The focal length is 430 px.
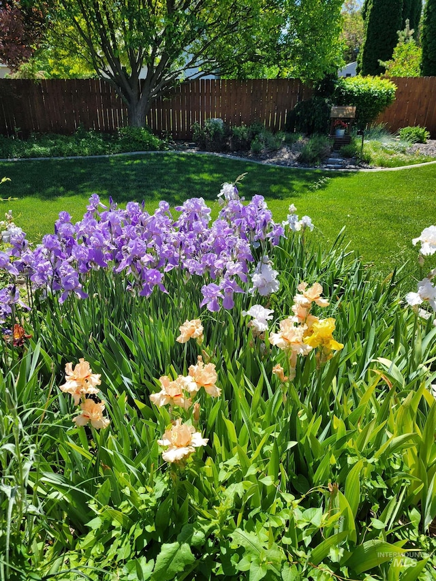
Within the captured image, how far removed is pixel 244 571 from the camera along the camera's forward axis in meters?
1.23

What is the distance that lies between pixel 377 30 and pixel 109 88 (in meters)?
13.3

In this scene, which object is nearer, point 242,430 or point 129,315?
point 242,430

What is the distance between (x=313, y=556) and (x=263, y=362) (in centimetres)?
90

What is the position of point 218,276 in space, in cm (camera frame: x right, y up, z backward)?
(0, 7, -233)

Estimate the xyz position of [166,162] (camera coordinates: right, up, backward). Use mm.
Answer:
(-1103, 2746, -9289)

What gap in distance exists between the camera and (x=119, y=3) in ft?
35.4

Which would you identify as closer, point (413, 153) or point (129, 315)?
point (129, 315)

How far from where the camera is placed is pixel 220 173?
8.44 metres

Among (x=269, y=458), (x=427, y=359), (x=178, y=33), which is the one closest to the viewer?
(x=269, y=458)

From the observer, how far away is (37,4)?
1066 cm

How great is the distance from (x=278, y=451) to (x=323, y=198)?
6.07 metres

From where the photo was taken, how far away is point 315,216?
19.6 ft

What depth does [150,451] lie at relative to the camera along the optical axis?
4.74 feet

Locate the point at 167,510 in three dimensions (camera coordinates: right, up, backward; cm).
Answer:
(-15, -65, -128)

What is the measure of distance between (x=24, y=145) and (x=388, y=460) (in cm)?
1120

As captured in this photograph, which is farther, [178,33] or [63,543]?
[178,33]

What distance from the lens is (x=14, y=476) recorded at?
1.20 meters

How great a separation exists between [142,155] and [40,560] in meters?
9.63

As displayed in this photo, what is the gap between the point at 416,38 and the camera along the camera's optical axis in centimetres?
2292

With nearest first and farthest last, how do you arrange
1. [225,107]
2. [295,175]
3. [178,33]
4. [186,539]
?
[186,539]
[295,175]
[178,33]
[225,107]

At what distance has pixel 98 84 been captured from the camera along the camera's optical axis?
526 inches

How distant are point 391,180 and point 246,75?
6617mm
